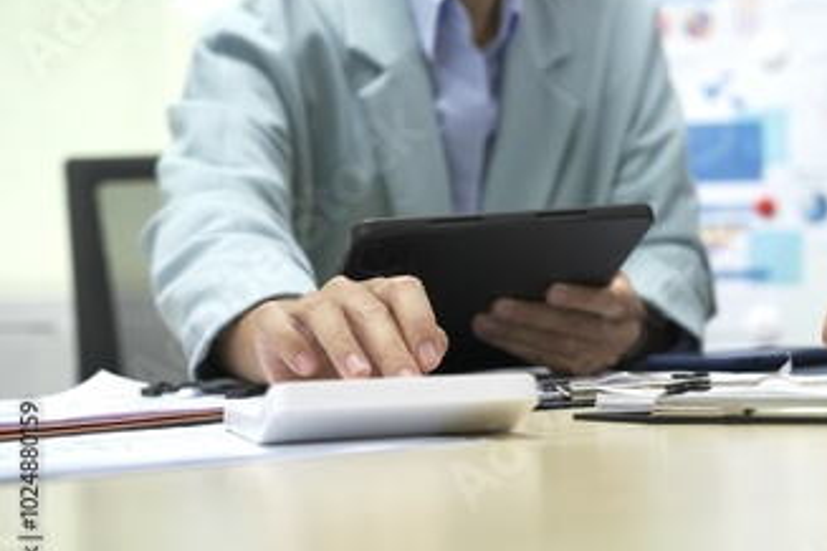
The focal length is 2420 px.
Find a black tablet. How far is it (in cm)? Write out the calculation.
Location: (494, 261)
Opposite edges: (342, 274), (648, 228)
Size in pixels = √((648 - 342)² + (274 - 228)²) = 309 px
Actual size ≈ 22.2 cm
Distance from the camera = focal length × actual size / size in pixels = 2420 × 22.2 / 309 = 173.9 cm
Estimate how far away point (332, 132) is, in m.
2.18
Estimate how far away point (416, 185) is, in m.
2.16
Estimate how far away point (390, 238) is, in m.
1.67
